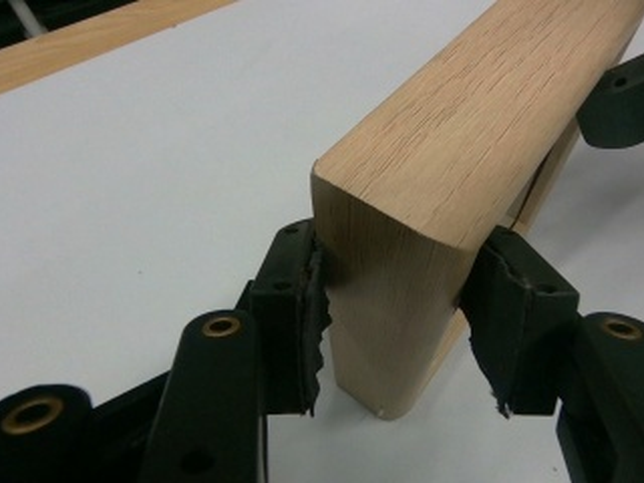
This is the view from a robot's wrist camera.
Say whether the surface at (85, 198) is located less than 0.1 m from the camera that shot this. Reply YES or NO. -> NO
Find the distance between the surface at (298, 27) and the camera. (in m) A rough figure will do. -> The camera is 0.32 m from the surface at (298, 27).
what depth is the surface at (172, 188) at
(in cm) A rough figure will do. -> Somewhere near 24 cm.
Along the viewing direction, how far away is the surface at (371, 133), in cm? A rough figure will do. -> 9 cm.
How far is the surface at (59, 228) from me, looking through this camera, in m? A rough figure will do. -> Estimated at 0.23 m.
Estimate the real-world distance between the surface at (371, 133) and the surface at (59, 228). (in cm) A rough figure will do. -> Around 20 cm, point to point.
